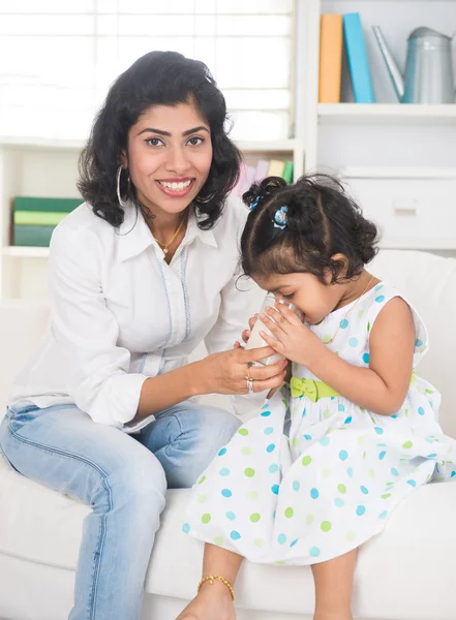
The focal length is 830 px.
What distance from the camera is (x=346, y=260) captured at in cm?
146

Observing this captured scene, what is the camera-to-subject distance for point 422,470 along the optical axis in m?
1.42

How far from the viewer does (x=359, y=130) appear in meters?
3.13

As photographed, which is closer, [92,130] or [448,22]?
[92,130]

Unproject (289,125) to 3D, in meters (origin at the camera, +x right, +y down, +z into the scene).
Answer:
(0.23, -0.70, 3.14)

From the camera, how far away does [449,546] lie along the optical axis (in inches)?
52.2

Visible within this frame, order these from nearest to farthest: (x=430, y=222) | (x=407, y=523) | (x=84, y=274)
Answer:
1. (x=407, y=523)
2. (x=84, y=274)
3. (x=430, y=222)

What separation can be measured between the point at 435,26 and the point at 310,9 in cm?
55

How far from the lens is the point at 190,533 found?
1.37 m

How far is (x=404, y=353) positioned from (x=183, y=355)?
515 millimetres

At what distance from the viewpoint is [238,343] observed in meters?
1.53

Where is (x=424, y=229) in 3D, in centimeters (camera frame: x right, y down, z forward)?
(66, -27, 280)

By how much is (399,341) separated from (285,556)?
1.33ft

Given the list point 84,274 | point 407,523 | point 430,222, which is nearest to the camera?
point 407,523

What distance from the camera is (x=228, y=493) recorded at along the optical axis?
1406 mm

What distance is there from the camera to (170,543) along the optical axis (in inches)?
55.4

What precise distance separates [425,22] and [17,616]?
2.49m

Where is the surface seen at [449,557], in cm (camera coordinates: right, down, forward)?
(35, 39, 133)

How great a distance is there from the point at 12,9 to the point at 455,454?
256cm

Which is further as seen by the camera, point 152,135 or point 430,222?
point 430,222

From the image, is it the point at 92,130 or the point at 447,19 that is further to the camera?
the point at 447,19

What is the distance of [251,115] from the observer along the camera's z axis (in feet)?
10.4

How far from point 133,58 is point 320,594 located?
95.7 inches
